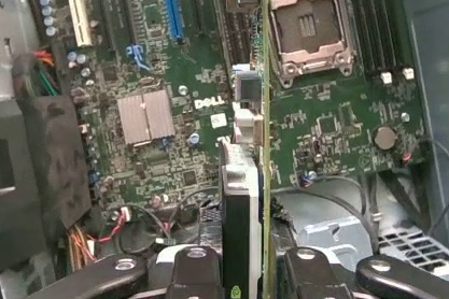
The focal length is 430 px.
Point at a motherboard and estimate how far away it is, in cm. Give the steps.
Pixel: (149, 44)
Opposite edges: (57, 62), (401, 5)
Span in pixels = sqrt((401 - 57)^2 + (62 - 5)^2) = 349 px
True span: about 31.1 cm
Depth = focal length * true span / span in pixels = 430 * 31.1 / 349 = 38.3 cm
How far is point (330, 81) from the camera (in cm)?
38.7
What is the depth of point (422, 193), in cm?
40.4
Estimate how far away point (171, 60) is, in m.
0.382
